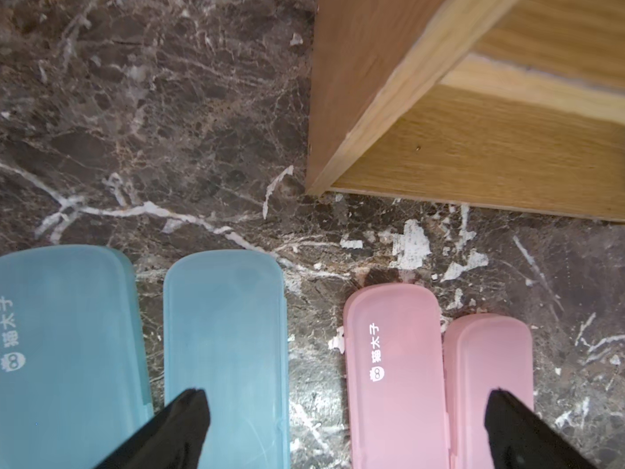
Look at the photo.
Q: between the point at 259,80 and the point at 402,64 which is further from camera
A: point at 259,80
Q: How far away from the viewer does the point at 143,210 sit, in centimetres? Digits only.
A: 21.3
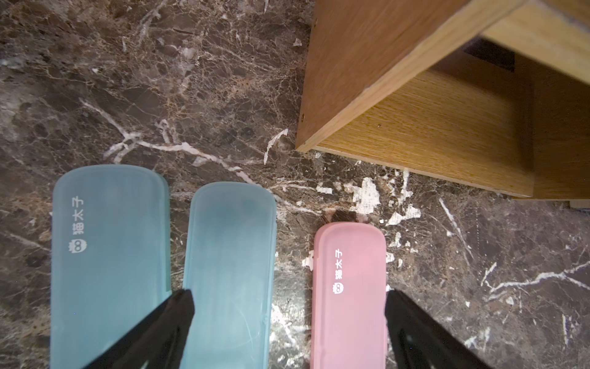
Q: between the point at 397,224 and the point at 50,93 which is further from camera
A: point at 397,224
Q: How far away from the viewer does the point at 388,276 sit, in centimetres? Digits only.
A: 23.2
